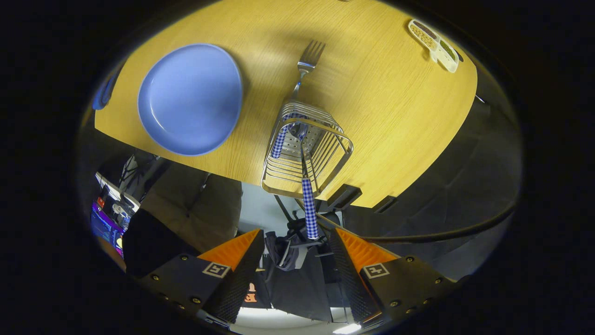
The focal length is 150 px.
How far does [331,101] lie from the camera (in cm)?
20.2

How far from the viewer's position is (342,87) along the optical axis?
18.4 cm

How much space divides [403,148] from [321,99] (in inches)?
8.29

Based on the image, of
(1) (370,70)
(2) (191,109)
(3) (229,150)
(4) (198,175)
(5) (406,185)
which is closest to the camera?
(1) (370,70)

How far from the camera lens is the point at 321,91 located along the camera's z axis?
0.191 meters

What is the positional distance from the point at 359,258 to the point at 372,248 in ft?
0.058

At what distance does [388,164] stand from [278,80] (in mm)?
289

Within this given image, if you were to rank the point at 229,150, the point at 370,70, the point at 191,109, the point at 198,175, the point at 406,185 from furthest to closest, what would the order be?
the point at 198,175 → the point at 406,185 → the point at 229,150 → the point at 191,109 → the point at 370,70

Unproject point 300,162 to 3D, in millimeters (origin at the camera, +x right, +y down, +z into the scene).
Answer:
(-1, -25, 283)

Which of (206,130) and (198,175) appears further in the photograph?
(198,175)

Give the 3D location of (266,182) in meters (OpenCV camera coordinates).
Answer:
(-0.076, 0.022, 0.324)

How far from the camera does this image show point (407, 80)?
15.7 cm

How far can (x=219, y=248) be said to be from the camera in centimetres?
9.1

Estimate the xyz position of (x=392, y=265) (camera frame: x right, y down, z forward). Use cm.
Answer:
(5.4, 6.3, 6.2)

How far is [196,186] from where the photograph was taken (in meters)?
0.428

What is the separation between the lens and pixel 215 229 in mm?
374

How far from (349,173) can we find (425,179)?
487 millimetres

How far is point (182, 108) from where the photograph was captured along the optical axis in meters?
0.173

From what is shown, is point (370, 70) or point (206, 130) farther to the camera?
point (206, 130)

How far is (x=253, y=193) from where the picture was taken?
1.214m

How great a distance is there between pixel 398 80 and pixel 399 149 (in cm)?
16.7

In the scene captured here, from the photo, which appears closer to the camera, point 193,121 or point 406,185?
point 193,121

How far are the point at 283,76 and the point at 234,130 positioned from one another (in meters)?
0.128
